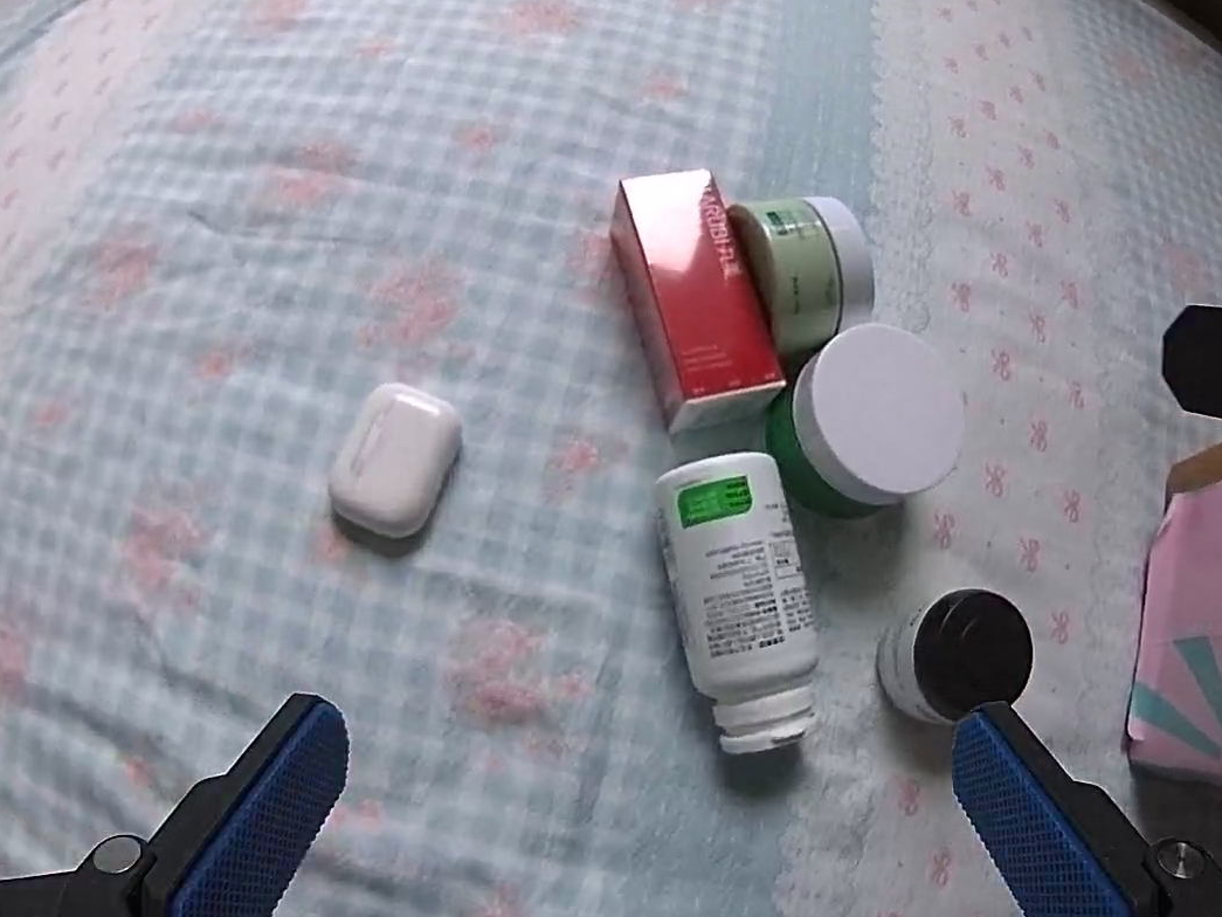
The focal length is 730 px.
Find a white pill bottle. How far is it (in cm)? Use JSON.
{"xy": [738, 598], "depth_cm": 26.3}
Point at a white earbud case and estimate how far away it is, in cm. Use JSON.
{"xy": [397, 460], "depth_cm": 28.3}
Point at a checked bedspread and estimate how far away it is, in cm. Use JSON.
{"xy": [186, 276], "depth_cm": 30.0}
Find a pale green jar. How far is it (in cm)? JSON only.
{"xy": [806, 267], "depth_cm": 27.4}
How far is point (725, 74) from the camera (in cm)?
36.1
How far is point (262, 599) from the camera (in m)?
0.274
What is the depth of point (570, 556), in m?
0.297
